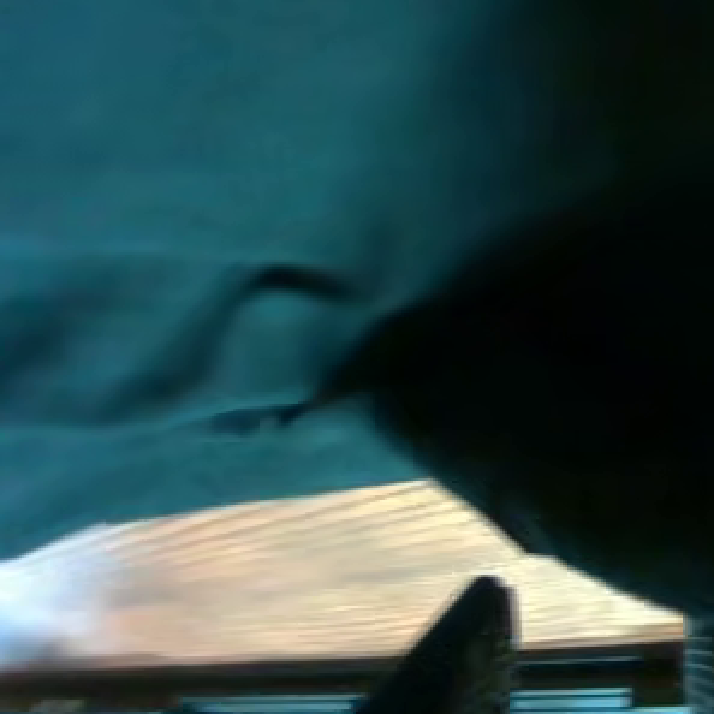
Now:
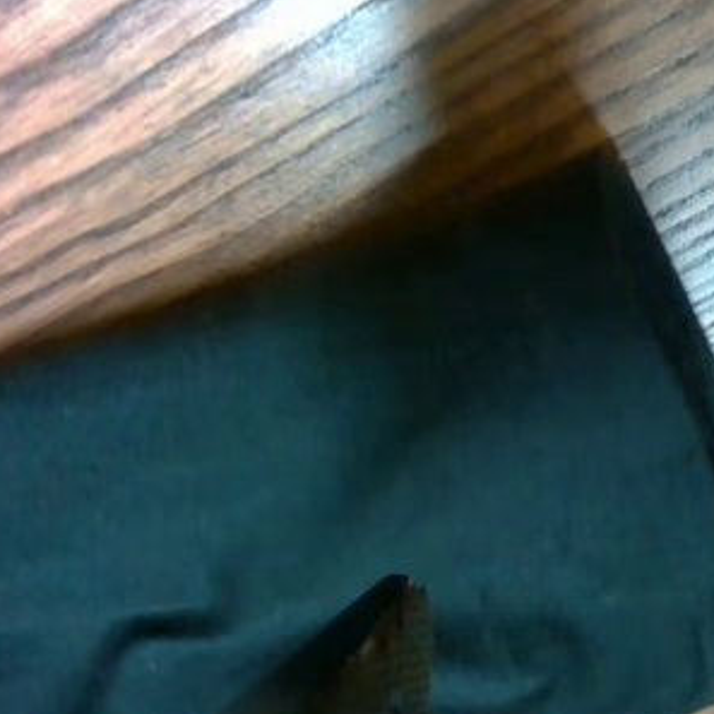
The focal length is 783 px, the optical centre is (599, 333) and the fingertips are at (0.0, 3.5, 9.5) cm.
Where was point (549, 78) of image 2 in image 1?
out of view
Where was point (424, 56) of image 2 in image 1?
out of view
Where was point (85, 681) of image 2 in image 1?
[206, 325]
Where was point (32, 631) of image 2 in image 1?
[160, 252]
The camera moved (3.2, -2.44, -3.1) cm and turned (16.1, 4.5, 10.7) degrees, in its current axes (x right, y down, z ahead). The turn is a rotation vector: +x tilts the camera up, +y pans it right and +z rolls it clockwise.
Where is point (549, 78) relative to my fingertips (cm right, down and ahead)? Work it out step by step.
Match in image 1: out of view, so can't triangulate
Depth: about 13.0 cm
Right of the camera = (x - centre x) * depth / focal length = (549 - 599) * 13.0 / 783 = -0.8 cm
Down from the camera = (y - centre y) * depth / focal length = (78 - 333) * 13.0 / 783 = -4.2 cm
From the fingertips = (right, down, depth) - fingertips = (-0.8, -4.2, 13.0) - (0.0, 3.5, 9.5) = (-0.8, -7.7, 3.5) cm
Between the fingers? no
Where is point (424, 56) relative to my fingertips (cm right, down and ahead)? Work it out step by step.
Match in image 1: out of view, so can't triangulate
Depth: about 12.6 cm
Right of the camera = (x - centre x) * depth / focal length = (424 - 599) * 12.6 / 783 = -2.8 cm
Down from the camera = (y - centre y) * depth / focal length = (56 - 333) * 12.6 / 783 = -4.5 cm
From the fingertips = (right, down, depth) - fingertips = (-2.8, -4.5, 12.6) - (0.0, 3.5, 9.5) = (-2.8, -8.0, 3.1) cm
Between the fingers? no
